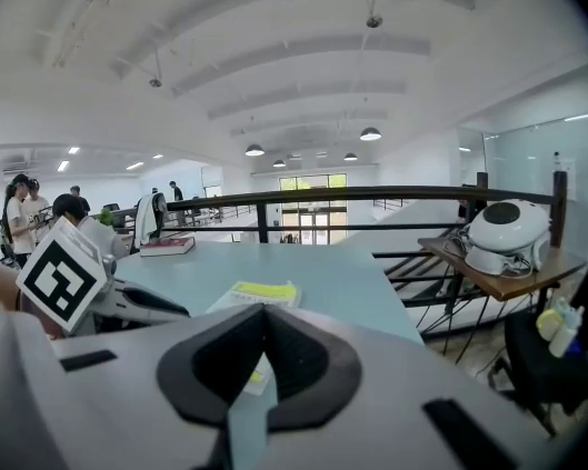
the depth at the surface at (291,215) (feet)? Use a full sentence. The surface at (291,215) lies at roughly 23 feet from the camera.
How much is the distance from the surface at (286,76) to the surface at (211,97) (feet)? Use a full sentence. A straight line from the surface at (286,76) to the surface at (211,97) would be 6 feet long.
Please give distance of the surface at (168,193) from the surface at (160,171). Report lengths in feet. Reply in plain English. Straight-line distance, the surface at (168,193) to the surface at (160,171): 3 feet.
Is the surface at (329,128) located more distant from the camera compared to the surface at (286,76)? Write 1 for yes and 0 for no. 1
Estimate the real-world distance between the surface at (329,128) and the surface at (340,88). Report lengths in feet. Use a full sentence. Taking depth into account, the surface at (329,128) and the surface at (340,88) are 6 feet apart.
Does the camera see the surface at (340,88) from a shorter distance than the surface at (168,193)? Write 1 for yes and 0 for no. 1
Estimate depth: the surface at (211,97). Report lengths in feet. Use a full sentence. Relative to the camera, the surface at (211,97) sits at a depth of 10 feet.
